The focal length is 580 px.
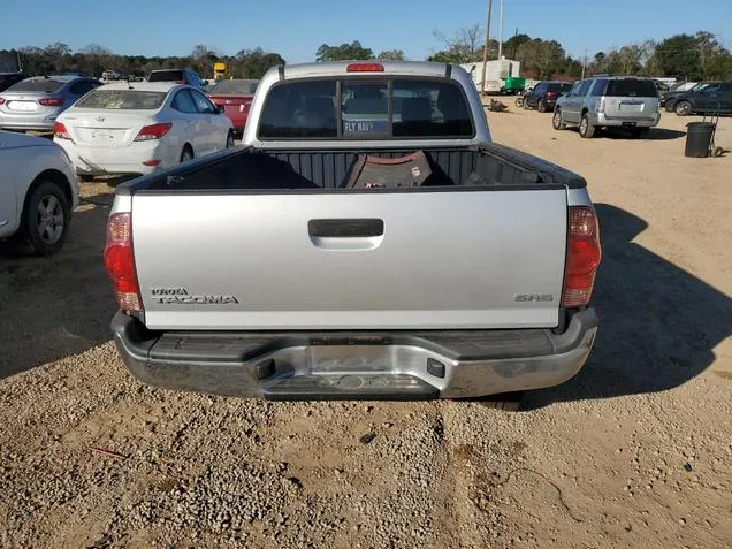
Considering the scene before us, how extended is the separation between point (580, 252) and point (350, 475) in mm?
1558

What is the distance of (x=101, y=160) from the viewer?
8494 millimetres

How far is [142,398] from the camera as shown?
3.58m

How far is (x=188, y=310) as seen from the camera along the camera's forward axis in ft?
8.52

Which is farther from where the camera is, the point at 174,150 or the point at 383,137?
the point at 174,150

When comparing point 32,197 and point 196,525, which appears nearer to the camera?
point 196,525

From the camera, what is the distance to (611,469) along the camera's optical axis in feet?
9.77

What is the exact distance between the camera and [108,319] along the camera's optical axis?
4.68 meters

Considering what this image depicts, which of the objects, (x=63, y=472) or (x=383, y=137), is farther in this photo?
(x=383, y=137)

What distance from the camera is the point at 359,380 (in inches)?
103

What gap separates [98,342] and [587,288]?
349 cm

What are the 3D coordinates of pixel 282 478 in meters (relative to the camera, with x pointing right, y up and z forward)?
(-0.42, -1.02, 2.88)

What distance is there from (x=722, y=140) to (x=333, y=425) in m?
18.8

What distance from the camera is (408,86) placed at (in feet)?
14.0

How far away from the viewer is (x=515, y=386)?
8.64ft

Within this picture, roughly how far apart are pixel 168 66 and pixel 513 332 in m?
78.7

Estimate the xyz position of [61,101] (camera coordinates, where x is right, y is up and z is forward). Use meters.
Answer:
(-7.37, 4.18, 13.93)

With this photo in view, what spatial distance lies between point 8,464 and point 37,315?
2.09 m

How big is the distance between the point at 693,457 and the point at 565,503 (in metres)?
0.89

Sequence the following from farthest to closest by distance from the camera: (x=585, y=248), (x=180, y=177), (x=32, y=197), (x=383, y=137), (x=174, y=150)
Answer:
(x=174, y=150) → (x=32, y=197) → (x=383, y=137) → (x=180, y=177) → (x=585, y=248)

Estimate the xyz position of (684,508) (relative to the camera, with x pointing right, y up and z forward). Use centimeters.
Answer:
(149, -110, 270)

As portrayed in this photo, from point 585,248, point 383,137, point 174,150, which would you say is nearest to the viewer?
point 585,248

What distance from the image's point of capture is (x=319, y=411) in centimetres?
348
